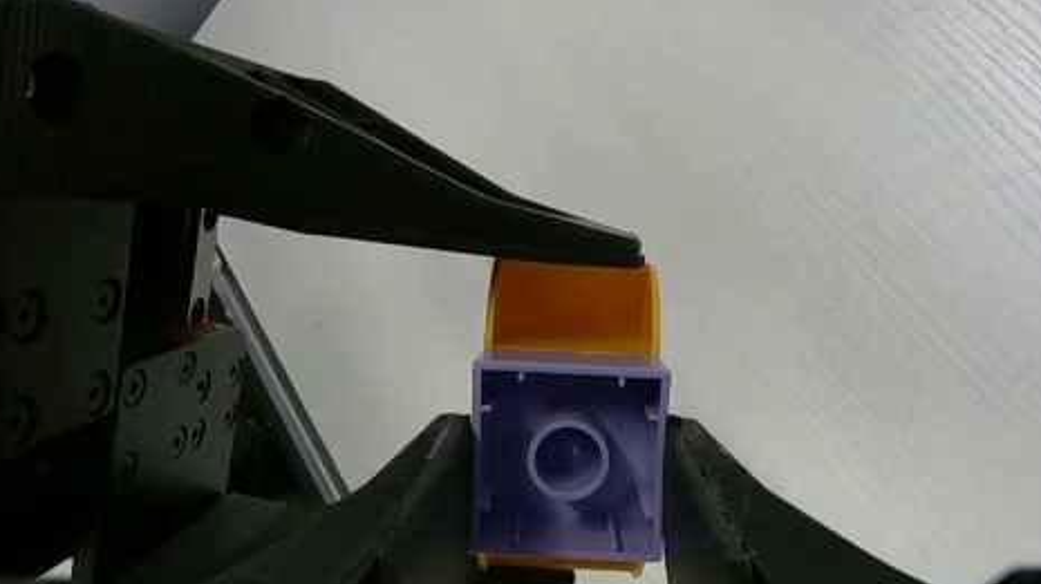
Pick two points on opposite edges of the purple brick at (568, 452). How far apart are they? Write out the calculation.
True size ≈ 3.3 cm
Edge pixels: (563, 556), (573, 355)
Apparent size = √((573 − 563)² + (556 − 355)²) = 201 px
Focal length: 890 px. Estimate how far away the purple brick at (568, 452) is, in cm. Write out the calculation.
Depth = focal length × true size / apparent size = 890 × 3.3 / 201 = 14.6 cm
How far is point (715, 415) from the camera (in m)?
0.358
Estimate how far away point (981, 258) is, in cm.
31.5
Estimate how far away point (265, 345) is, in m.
0.496
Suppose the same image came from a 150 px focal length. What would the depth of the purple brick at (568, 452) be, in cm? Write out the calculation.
Depth = focal length × true size / apparent size = 150 × 3.3 / 201 = 2.5 cm
